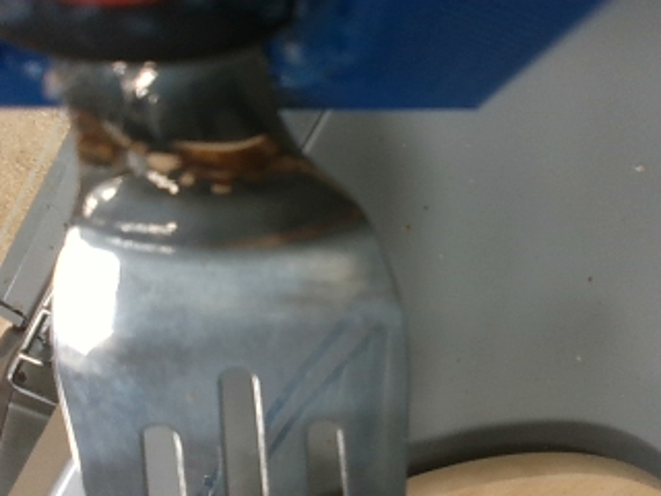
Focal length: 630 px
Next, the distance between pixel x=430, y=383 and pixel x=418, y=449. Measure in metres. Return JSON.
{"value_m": 0.017}
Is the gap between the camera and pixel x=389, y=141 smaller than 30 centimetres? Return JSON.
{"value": true}
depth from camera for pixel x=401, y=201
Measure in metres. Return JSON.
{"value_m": 0.133}
